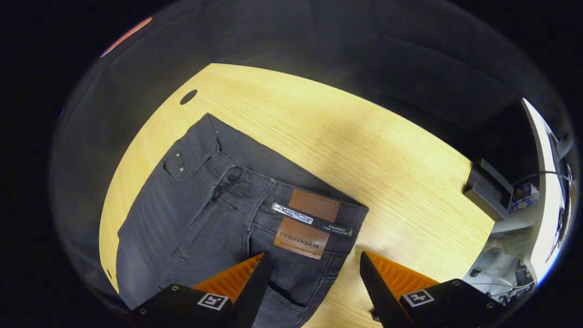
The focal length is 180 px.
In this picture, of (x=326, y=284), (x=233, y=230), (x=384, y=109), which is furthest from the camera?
(x=384, y=109)

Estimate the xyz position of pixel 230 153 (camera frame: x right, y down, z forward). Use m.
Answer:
(-0.085, -0.019, 0.240)

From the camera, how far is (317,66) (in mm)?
613

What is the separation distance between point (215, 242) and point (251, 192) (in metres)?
0.083

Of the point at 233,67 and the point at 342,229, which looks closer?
the point at 342,229

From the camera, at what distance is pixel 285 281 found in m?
0.142

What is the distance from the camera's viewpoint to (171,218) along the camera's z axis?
21.2 cm

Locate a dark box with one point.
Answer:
(489, 189)

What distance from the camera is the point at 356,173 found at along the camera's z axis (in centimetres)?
19.4

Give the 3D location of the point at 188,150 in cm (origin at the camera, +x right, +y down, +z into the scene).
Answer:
(-17.2, -3.0, 26.0)

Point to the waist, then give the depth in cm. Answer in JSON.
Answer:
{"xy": [264, 192], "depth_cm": 19.6}

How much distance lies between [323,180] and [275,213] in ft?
0.224

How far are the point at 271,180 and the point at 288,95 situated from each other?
173 mm

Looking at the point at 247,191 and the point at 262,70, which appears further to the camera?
the point at 262,70

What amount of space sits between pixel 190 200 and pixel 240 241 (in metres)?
0.103

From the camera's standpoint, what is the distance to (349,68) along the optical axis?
0.611 meters

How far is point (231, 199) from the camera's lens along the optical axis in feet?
0.660

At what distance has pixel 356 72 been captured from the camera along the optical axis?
62.2cm

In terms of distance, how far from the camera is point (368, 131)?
216mm
